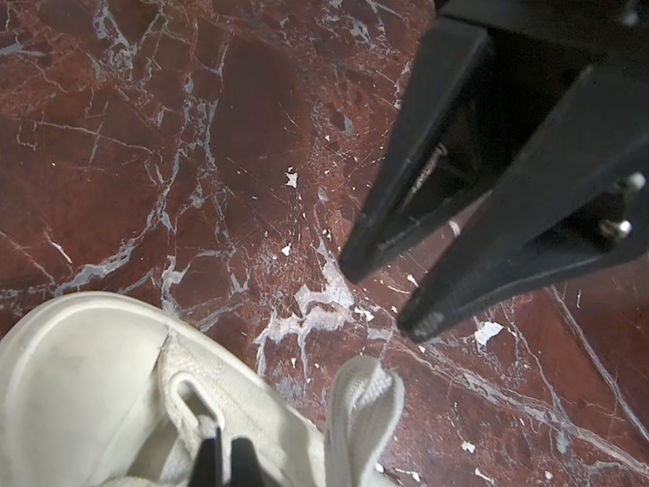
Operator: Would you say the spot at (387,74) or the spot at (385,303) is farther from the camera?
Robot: The spot at (387,74).
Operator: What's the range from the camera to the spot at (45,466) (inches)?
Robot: About 5 inches.
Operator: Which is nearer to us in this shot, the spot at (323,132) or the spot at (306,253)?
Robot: The spot at (306,253).
